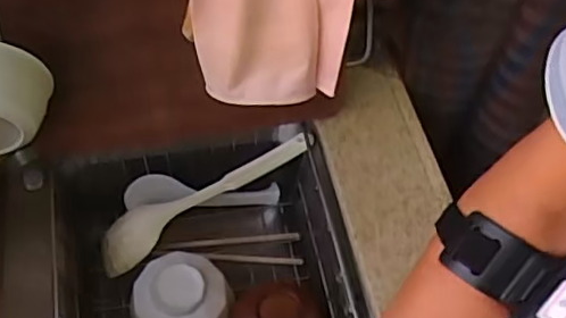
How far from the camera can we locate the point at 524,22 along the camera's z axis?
2.385ft

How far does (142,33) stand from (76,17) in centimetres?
7.2

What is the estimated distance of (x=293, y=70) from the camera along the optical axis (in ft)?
2.02

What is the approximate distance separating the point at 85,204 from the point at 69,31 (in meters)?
0.24

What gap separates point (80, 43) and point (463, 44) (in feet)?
1.36

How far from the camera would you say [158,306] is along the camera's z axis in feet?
2.31

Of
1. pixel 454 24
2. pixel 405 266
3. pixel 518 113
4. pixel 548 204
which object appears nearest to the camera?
pixel 548 204

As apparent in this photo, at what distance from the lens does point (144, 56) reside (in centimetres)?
71.5

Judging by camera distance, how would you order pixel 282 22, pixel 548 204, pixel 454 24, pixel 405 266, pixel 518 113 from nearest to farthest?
pixel 548 204 → pixel 282 22 → pixel 405 266 → pixel 454 24 → pixel 518 113

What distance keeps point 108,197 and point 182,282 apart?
6.90 inches

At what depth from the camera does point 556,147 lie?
35.4cm

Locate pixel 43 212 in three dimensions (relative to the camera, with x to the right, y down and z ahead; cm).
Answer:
(-27.9, 6.3, 74.1)

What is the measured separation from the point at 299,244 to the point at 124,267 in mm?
216

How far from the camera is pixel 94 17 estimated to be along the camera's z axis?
693 millimetres

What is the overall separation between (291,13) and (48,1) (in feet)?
0.86

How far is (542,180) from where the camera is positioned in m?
0.36

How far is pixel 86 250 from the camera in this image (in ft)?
3.00

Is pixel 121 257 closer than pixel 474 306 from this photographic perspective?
No

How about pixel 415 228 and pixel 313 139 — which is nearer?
pixel 415 228

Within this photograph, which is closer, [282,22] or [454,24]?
[282,22]

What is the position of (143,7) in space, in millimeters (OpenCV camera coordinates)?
(-149, -162, 702)

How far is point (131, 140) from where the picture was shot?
0.76 meters

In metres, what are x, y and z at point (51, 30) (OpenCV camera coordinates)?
(-0.244, -0.136, 0.680)
